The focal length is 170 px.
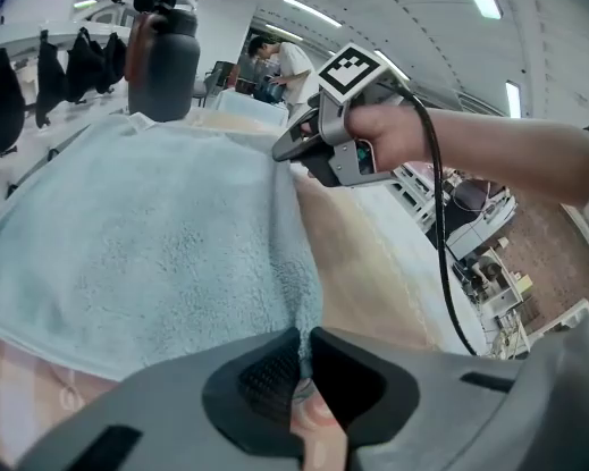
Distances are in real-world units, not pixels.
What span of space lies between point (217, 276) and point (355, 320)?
0.414 feet

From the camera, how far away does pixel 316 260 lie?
17.3 cm

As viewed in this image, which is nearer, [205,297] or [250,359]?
[250,359]

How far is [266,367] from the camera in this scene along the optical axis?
0.214ft

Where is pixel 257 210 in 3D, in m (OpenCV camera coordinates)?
(-0.037, -0.025, 0.168)

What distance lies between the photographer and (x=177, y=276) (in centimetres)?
11.8

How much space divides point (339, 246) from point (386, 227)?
5.63 inches

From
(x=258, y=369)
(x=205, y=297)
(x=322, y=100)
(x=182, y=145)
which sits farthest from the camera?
(x=182, y=145)

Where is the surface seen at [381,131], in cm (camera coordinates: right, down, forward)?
(9.0, -11.1, 15.3)

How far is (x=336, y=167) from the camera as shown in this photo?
0.628 feet

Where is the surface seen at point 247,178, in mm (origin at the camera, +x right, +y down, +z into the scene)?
(-55, -67, 195)

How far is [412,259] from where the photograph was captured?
25.0 centimetres

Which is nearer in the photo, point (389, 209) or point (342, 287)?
point (342, 287)

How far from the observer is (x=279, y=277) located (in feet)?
0.440

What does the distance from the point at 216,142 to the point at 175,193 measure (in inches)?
4.59

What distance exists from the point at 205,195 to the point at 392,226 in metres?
0.308

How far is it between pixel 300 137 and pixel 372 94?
0.101 m

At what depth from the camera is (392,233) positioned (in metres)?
0.279

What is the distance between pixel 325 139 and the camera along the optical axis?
6.81 inches

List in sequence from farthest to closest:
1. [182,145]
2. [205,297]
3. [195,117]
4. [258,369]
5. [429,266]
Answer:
[195,117] > [429,266] > [182,145] > [205,297] > [258,369]

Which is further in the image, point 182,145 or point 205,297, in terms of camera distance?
point 182,145

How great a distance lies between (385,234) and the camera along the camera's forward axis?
0.879ft
